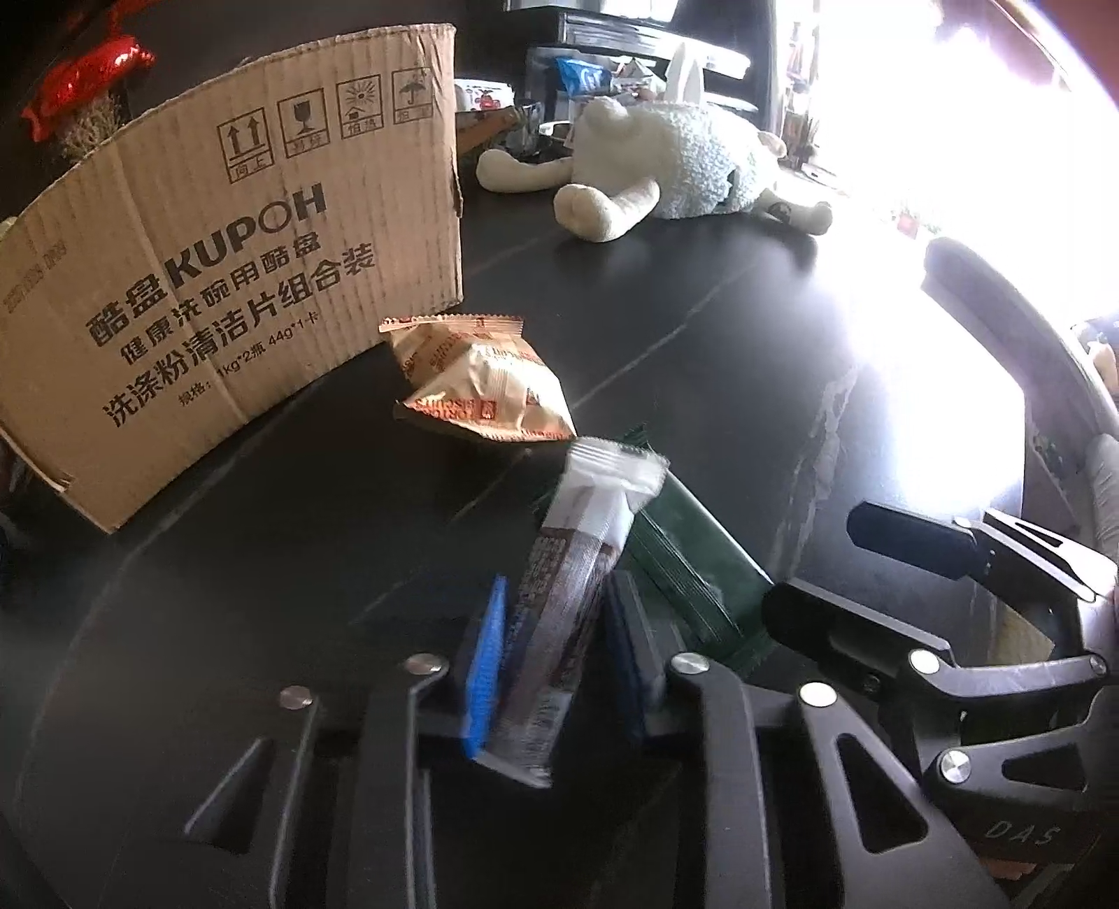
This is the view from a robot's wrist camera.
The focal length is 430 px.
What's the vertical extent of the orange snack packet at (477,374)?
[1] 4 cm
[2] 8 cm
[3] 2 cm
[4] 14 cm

1

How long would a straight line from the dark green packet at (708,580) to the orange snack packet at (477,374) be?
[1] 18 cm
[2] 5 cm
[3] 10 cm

3

